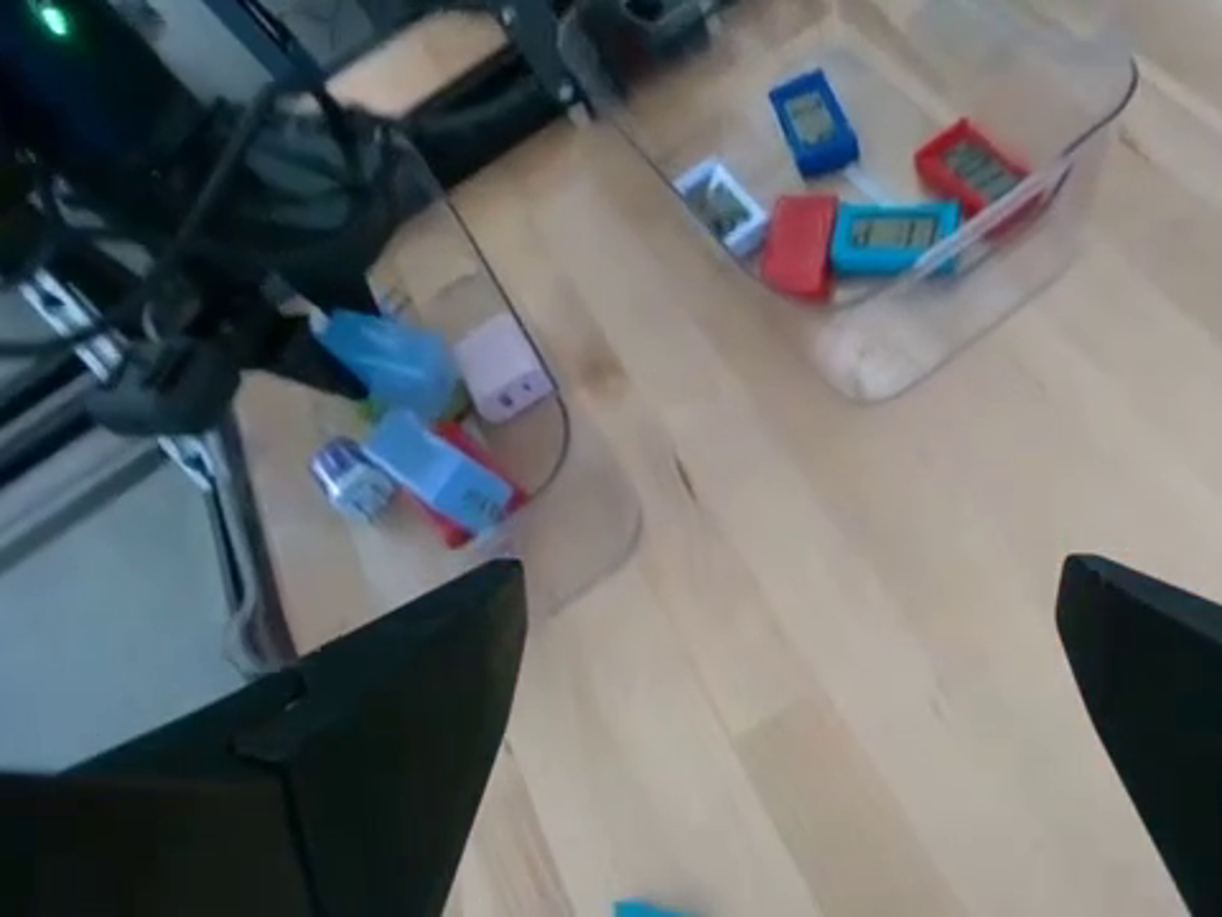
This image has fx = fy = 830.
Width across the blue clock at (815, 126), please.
Around 3.5 centimeters
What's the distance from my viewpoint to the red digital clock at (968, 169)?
Around 43.0 centimeters
